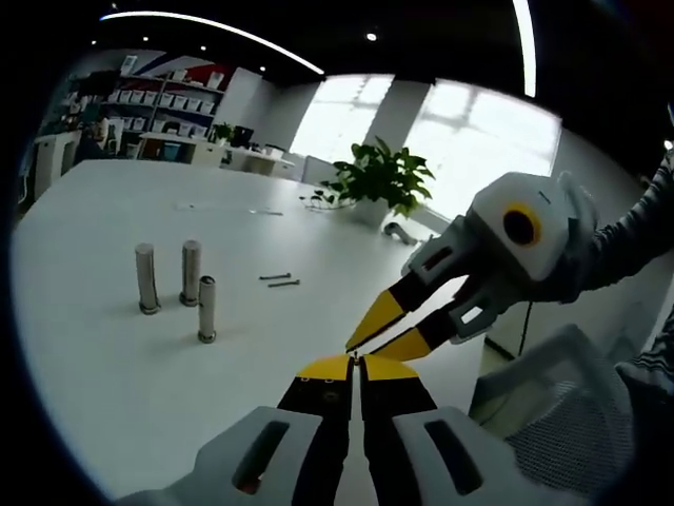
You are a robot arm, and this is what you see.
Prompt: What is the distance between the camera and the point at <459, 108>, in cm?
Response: 214.7 cm.

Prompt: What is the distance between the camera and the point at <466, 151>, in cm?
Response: 219.4 cm.

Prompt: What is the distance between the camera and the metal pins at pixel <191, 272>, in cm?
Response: 17.5 cm.

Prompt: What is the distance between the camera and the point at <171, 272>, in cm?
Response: 20.8 cm.

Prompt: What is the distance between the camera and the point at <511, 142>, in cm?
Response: 182.6 cm.

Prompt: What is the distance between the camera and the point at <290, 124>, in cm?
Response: 421.6 cm.

